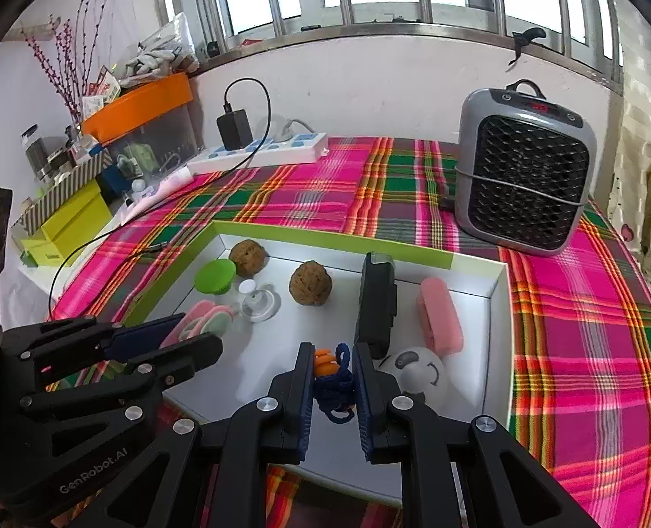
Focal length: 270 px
does the smiley white ball at column 421, row 376 sit further than 0.05 m away from the lens
Answer yes or no.
Answer:
Yes.
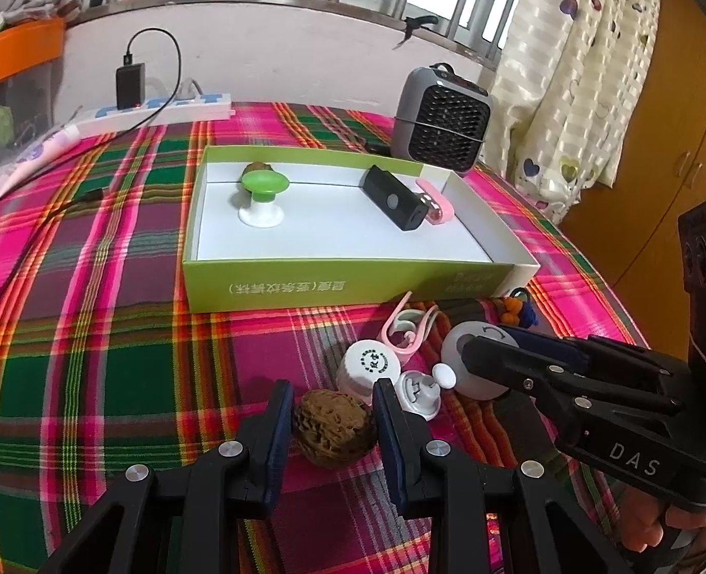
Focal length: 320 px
does the plaid cloth at column 76, row 394 sit further than 0.2 m away from the lens
Answer yes or no.
Answer:
No.
